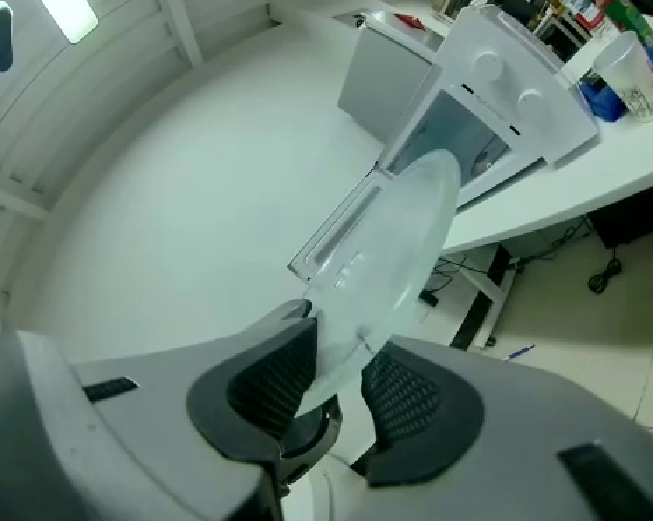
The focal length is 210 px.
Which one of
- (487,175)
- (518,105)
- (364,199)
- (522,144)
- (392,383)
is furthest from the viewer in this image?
(364,199)

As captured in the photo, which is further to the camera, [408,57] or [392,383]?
[408,57]

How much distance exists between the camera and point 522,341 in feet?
2.479

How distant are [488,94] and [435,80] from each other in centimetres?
10.2

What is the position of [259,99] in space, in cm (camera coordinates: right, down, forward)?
(-48.8, -107.2, 116.4)

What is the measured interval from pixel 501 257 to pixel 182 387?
1.476 metres

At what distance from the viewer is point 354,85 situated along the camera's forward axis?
0.892 m

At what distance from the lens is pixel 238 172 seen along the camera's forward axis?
42.58 inches

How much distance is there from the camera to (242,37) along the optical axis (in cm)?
127.7

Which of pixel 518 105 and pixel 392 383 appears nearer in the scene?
pixel 392 383

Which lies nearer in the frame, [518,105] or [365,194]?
[518,105]

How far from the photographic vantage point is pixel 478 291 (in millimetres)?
1075

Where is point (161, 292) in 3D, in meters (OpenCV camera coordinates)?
(-0.851, 0.194, 0.975)

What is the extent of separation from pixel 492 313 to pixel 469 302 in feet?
0.489

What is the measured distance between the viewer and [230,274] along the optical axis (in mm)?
1014

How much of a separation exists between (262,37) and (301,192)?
1.783m

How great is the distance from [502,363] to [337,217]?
1.545 ft

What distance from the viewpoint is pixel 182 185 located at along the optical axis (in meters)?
1.050

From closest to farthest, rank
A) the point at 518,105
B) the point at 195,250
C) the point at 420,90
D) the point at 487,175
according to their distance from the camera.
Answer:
the point at 518,105 → the point at 420,90 → the point at 487,175 → the point at 195,250

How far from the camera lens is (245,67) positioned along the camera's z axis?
1.213m

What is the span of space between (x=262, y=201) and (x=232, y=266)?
1.181 feet

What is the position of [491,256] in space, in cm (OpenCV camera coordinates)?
(96.5, 0.9, 104.4)

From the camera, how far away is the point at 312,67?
122.8 cm
